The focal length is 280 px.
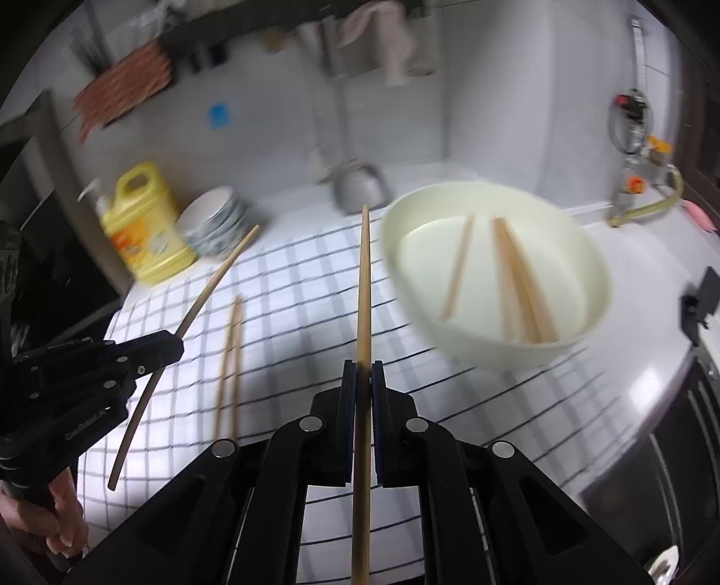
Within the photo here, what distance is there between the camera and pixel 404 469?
0.213ft

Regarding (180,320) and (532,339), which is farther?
(180,320)

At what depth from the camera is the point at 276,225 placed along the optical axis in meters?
0.49

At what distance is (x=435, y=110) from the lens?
0.45 metres

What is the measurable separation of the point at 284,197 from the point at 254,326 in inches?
11.18

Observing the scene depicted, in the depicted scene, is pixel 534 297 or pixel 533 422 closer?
pixel 533 422

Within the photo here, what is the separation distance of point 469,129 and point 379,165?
0.647 ft

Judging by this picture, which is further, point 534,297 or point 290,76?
point 290,76

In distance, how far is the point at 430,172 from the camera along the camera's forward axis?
21.12 inches

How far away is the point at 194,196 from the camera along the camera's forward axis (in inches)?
16.72

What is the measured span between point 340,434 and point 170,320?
40.7cm

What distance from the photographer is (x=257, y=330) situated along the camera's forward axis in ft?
1.08

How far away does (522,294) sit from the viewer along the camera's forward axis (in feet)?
0.94

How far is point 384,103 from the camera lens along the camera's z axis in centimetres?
41.4

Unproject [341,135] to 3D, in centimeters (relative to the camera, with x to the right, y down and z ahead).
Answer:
(-3.6, -31.7, 44.0)

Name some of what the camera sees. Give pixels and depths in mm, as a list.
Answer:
- cream tub [594,288]: 244 mm

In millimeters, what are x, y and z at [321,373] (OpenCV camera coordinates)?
(-41, 70, 283)

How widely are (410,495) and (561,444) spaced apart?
0.508 feet
